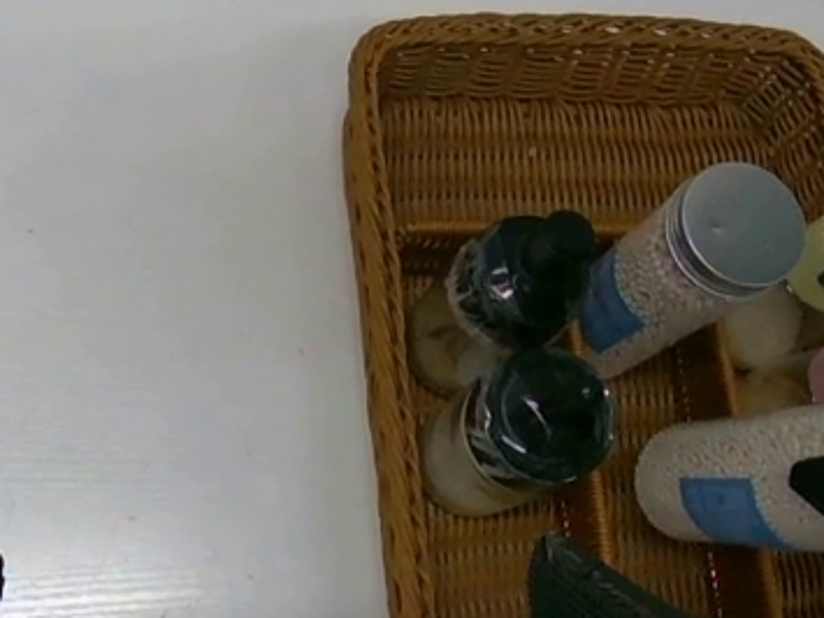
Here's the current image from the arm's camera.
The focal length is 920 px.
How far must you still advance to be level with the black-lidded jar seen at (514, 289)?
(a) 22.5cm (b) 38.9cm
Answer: (a) 22.5cm
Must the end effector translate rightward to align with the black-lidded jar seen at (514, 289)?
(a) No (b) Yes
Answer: (b) Yes
